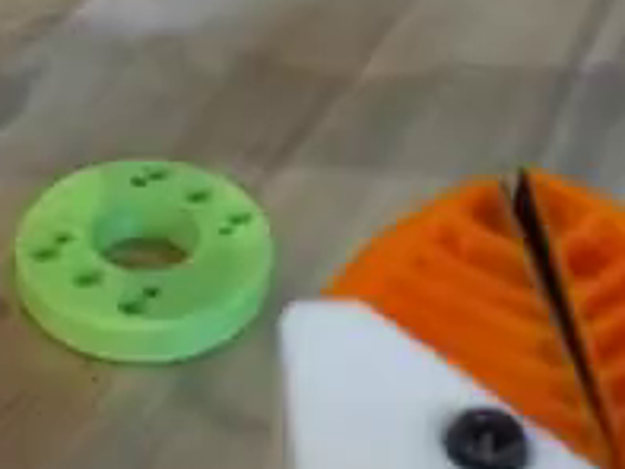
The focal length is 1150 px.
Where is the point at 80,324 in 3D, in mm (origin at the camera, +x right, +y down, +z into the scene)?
(-74, 29, 366)

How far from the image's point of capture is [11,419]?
0.35m

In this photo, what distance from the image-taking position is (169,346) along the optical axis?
0.37 metres

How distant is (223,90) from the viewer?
19.67 inches

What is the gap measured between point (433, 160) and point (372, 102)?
0.143 feet

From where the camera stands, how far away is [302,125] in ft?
1.59

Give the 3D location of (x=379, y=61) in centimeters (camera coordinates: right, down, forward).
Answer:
(3.0, -7.9, 52.7)

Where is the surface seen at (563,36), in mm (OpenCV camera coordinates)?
(120, -96, 559)

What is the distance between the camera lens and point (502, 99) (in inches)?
20.23

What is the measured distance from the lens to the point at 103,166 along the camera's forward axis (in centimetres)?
42.0

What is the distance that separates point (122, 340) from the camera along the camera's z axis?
14.42 inches

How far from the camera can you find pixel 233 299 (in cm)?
37.6

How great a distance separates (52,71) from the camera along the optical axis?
498 mm
